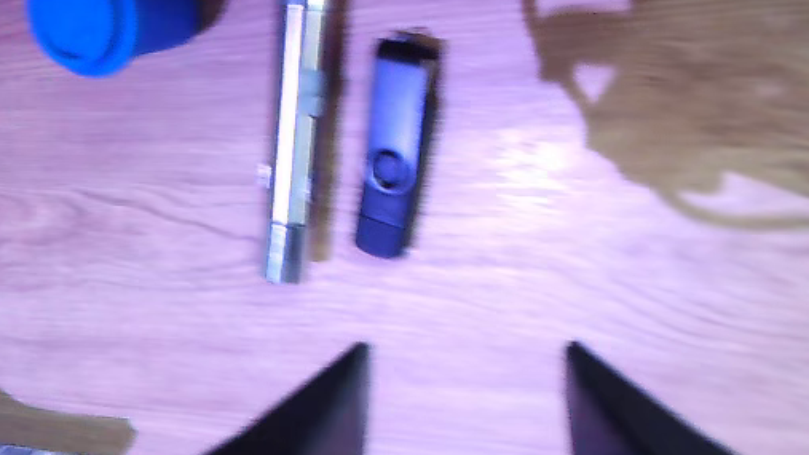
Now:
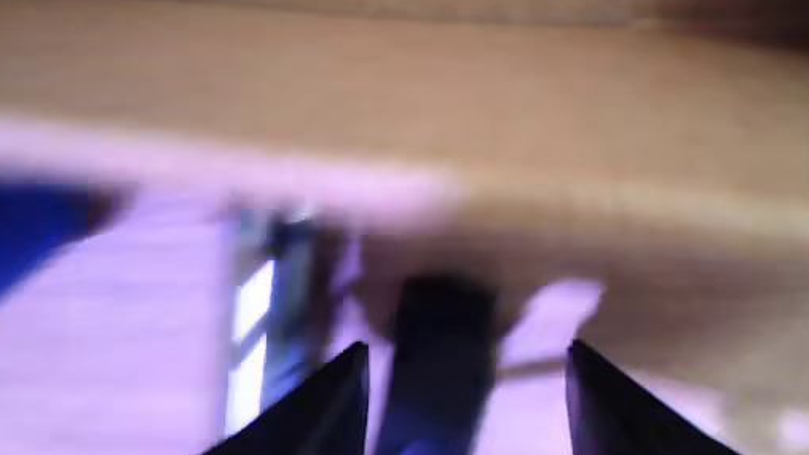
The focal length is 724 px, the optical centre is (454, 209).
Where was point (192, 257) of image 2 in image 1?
[260, 44]
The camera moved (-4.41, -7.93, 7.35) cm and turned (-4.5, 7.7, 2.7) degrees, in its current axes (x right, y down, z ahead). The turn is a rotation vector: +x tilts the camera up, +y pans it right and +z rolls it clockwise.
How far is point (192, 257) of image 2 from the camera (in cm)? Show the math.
Match in image 1: (260, 44)
Lens distortion: small
With the camera's turn undone = (260, 44) rotated by (4.5, -7.7, -2.7) degrees = (136, -14)
Parallax in y = -14 - 257 = -271 px
Pixels from centre = -14 - 209 = -223 px
Depth = (focal length * move down - pixels from centre * move ahead) / parallax = (724 * (-7.93) - (-223) * 7.35) / (-271) = (-5741.32 - (-1639.05)) / (-271) = -4102.27 / (-271) = 15.1 cm
